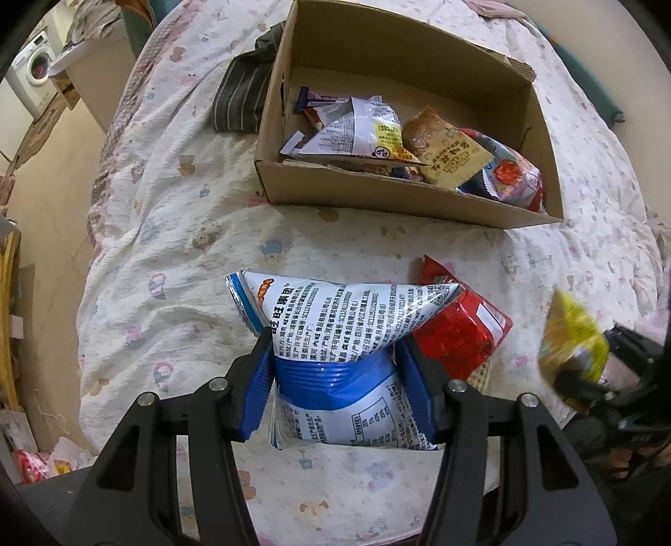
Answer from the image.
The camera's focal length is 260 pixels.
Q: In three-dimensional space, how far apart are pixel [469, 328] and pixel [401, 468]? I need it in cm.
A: 12.9 centimetres
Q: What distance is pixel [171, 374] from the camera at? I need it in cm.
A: 16.6 centimetres
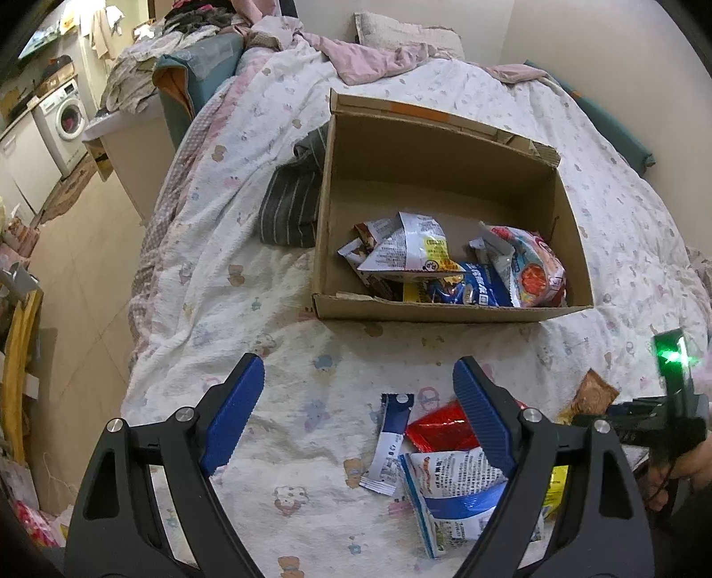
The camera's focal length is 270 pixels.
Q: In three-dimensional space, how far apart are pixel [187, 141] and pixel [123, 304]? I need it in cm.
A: 78.2 centimetres
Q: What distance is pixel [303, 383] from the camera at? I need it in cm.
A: 22.0 centimetres
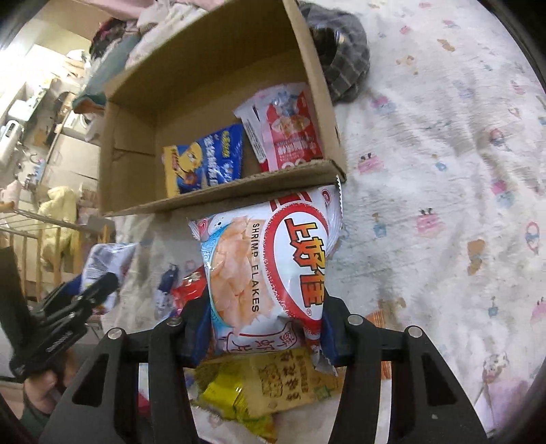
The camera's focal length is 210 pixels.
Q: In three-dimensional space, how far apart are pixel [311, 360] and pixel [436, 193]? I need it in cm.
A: 15.5 centimetres
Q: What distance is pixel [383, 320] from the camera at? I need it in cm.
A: 12.5 centimetres
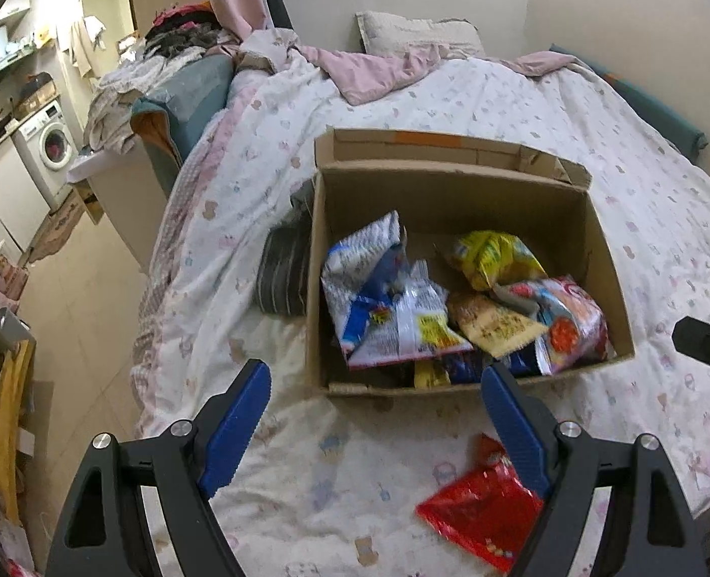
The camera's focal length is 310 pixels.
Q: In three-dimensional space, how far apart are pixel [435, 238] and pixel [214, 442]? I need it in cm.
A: 31.8 centimetres
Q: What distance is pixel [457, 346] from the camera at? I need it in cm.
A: 24.0 centimetres
